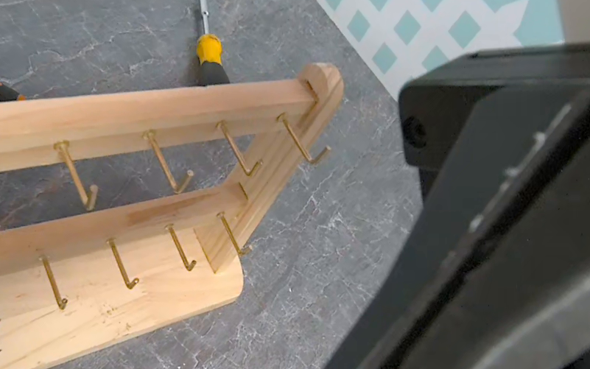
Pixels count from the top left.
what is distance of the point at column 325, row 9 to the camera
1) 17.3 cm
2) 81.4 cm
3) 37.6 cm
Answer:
2)
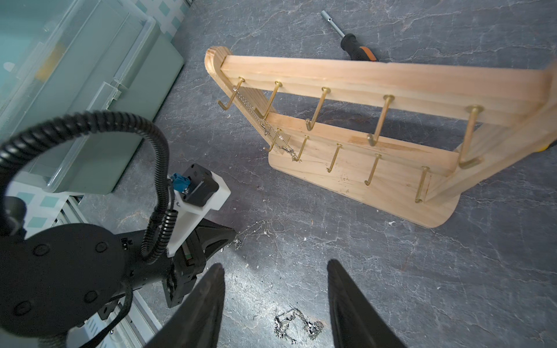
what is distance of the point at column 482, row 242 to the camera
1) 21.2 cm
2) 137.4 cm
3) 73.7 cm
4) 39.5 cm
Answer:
1)
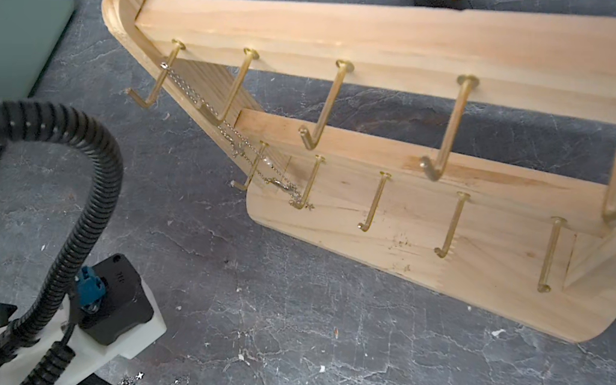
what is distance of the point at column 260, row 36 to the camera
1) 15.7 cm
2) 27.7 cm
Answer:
1)
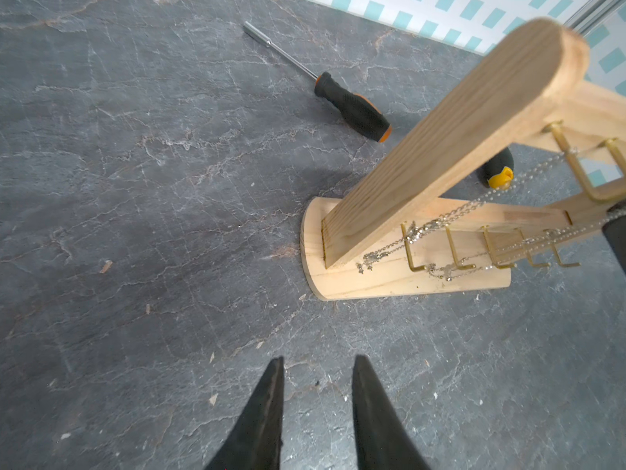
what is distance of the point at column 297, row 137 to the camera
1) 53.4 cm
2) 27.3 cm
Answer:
2)
